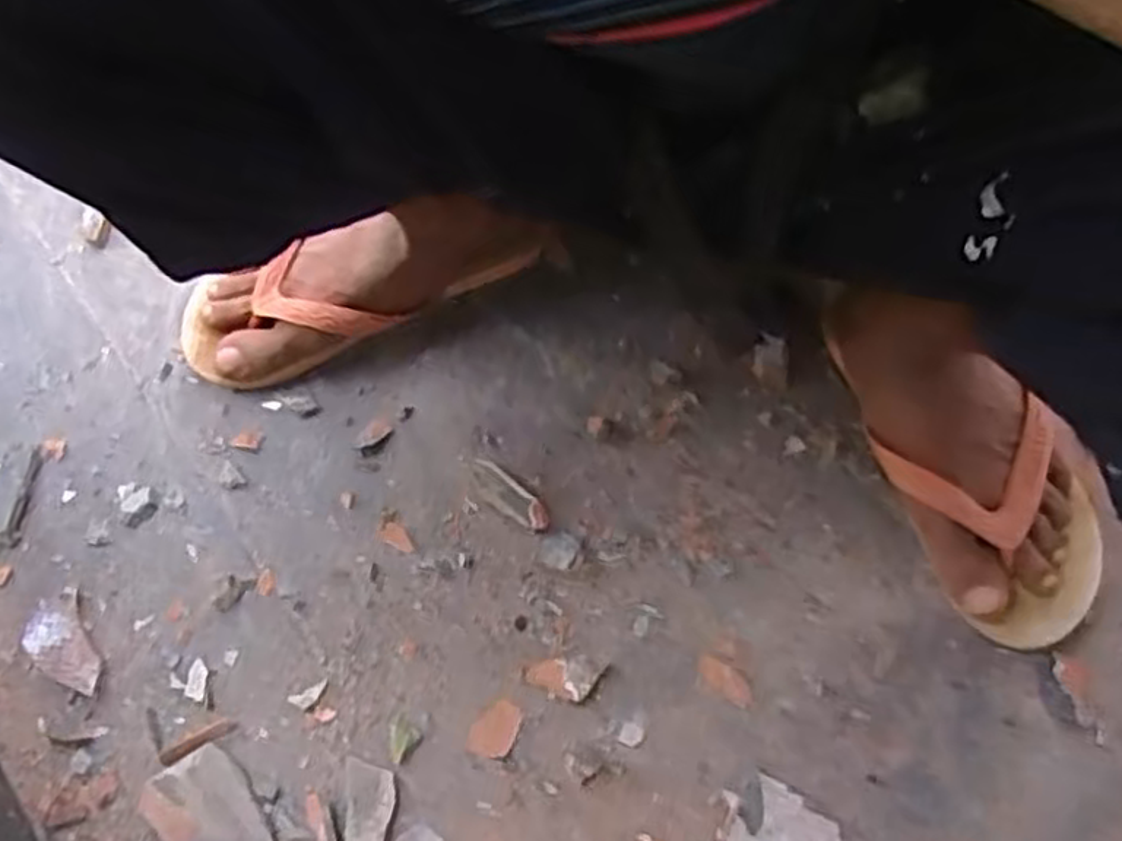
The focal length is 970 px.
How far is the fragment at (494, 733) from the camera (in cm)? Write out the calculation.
Opposite edges: (509, 700), (482, 757)
Physical size ≈ 3.3 cm
Size in the image = √((509 − 482)² + (757 − 700)²) = 63 px
Depth = focal length × physical size / size in the image = 970 × 3.3 / 63 = 50.8 cm
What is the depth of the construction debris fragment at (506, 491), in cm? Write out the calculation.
Opposite edges: (471, 468), (550, 525)
Physical size ≈ 5.5 cm
Size in the image = √((550 − 471)² + (525 − 468)²) = 97 px
Depth = focal length × physical size / size in the image = 970 × 5.5 / 97 = 55.0 cm
